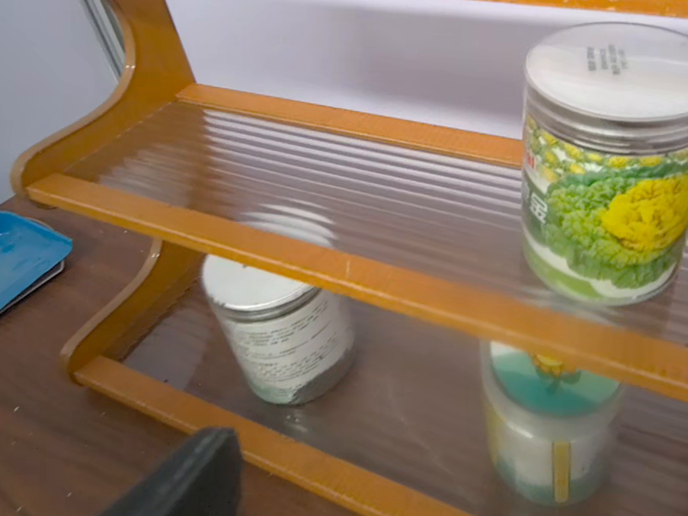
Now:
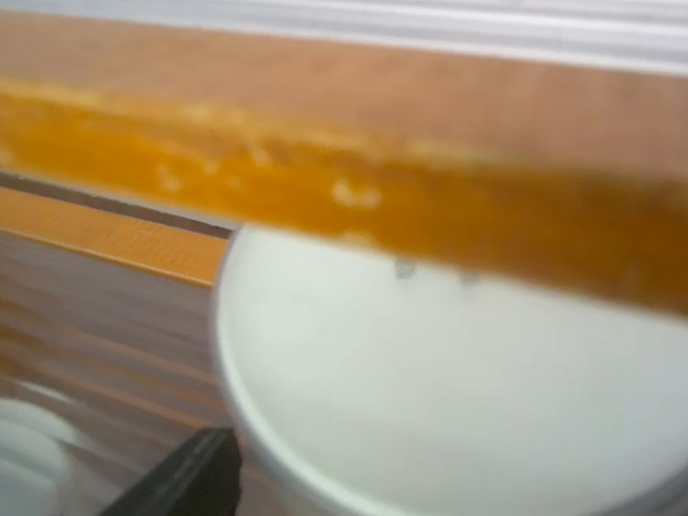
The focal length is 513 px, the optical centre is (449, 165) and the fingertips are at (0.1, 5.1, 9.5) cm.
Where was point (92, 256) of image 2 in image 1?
[329, 130]
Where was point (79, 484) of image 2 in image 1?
[342, 240]
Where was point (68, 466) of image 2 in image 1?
[333, 234]
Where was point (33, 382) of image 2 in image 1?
[296, 199]
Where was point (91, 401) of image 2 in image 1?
[337, 207]
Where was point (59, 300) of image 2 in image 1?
[307, 162]
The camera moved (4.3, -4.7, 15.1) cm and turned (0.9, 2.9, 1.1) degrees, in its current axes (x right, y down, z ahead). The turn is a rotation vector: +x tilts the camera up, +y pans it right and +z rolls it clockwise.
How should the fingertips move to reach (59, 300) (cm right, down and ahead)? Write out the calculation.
Match in image 1: (307, 162)
Lens distortion: small
Without the rotation = (307, 162) rotated by (-0.9, -2.9, -1.1) degrees = (279, 173)
Shift in x = 279 - 59 = 220 px
Pixels from centre = 279 - 449 = -170 px
Depth = (focal length × move right - pixels from centre × move ahead) / shift = (513 × 4.3 - (-170) × 15.1) / 220 = (2205.9 - (-2567)) / 220 = 4772.9 / 220 = 21.7 cm
Right of the camera ≈ -16.7 cm
Down from the camera ≈ 5.4 cm
From the fingertips = (right, down, depth) - fingertips = (-16.7, 5.4, 21.7) - (0.1, 5.1, 9.5) = (-16.8, 0.3, 12.2) cm
Is that point where the fingertips would close? no
